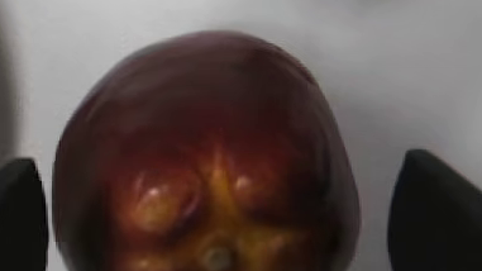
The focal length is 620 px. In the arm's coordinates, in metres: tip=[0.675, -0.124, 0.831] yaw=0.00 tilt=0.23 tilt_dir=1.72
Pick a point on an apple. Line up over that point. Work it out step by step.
Apple: pixel (204, 189)
Going straight down, the gripper lands at: (220, 207)
Error right in the image ≈ -0.001 m
Error up in the image ≈ 0.014 m
Image right, in the arm's axes = (cos(yaw), sin(yaw)) = (cos(0.00), sin(0.00)) = (1.000, 0.000)
Image up, in the arm's axes = (-sin(yaw), cos(yaw)) = (0.000, 1.000)
Move = error right × image right + error up × image up = -0.001 × (1.000, 0.000) + 0.014 × (0.000, 1.000) = (-0.001, 0.014) m
Goal = tip + move = (0.675, -0.124) + (-0.001, 0.014) = (0.674, -0.110) m
Length of the move = √((-0.001)² + 0.014²) = 0.014 m
Already lined up (within 0.02 m)? 0.014 < 0.02, so yes
